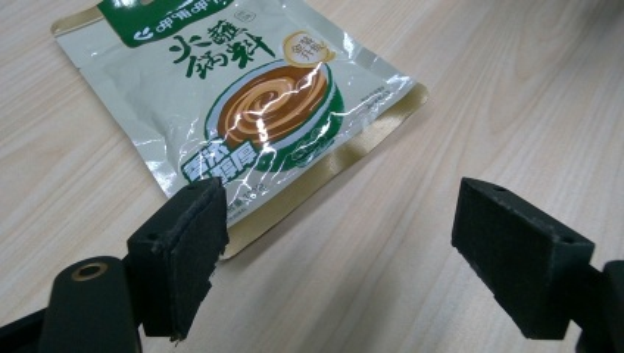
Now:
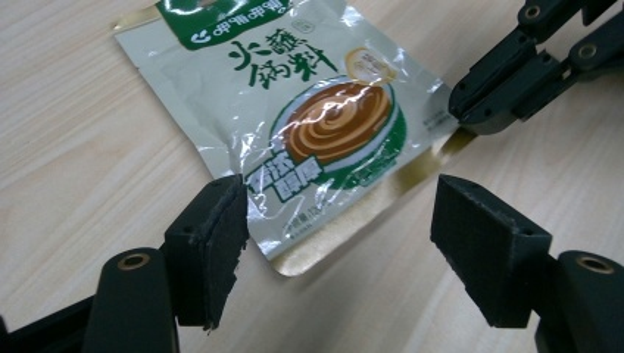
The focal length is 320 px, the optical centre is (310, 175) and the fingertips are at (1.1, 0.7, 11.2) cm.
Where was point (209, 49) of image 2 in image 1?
[150, 45]
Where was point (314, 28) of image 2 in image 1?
[255, 17]
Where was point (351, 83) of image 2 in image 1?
[287, 66]
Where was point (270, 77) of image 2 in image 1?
[207, 67]
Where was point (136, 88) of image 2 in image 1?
[78, 89]
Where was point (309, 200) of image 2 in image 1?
[247, 184]
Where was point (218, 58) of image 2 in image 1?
[158, 53]
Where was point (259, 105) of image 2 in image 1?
[196, 95]
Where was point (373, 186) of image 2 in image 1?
[311, 165]
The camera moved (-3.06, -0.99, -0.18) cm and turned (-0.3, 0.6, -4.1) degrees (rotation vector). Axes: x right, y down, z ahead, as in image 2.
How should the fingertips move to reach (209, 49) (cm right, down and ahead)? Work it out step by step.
In image 1: (150, 45)
Lens distortion: small
With the camera's turn undone = (150, 45) rotated by (0.3, -0.6, 4.1) degrees = (155, 31)
Parallax in x = 155 − 209 = -54 px
Pixels from centre = 155 − 310 = -155 px
Depth = (focal length × move right − pixels from centre × move ahead) ÷ parallax = (320 × (-3.06) − (-155) × (-0.18)) ÷ (-54) = (-979.2 − 27.9) ÷ (-54) = -1007.1 ÷ (-54) = 18.7 cm
Right of the camera = (x − centre x) × depth ÷ focal length = (209 − 310) × 18.7 ÷ 320 = -5.9 cm
Down from the camera = (y − centre y) × depth ÷ focal length = (49 − 175) × 18.7 ÷ 320 = -7.4 cm
Offset = (right, down, depth) − fingertips = (-5.9, -7.4, 18.7) − (1.1, 0.7, 11.2) = (-7.0, -8.1, 7.5) cm
Between the fingers? no
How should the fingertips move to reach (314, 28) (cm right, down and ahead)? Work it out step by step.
In image 1: (255, 17)
Lens distortion: small
With the camera's turn undone = (255, 17) rotated by (0.3, -0.6, 4.1) degrees = (263, 11)
Parallax in x = 263 − 314 = -51 px
Pixels from centre = 263 − 310 = -47 px
Depth = (focal length × move right − pixels from centre × move ahead) ÷ parallax = (320 × (-3.06) − (-47) × (-0.18)) ÷ (-51) = (-979.2 − 8.46) ÷ (-51) = -987.66 ÷ (-51) = 19.4 cm
Right of the camera = (x − centre x) × depth ÷ focal length = (314 − 310) × 19.4 ÷ 320 = 0.2 cm
Down from the camera = (y − centre y) × depth ÷ focal length = (28 − 175) × 19.4 ÷ 320 = -8.9 cm
Offset = (right, down, depth) − fingertips = (0.2, -8.9, 19.4) − (1.1, 0.7, 11.2) = (-0.9, -9.6, 8.2) cm
Between the fingers? no
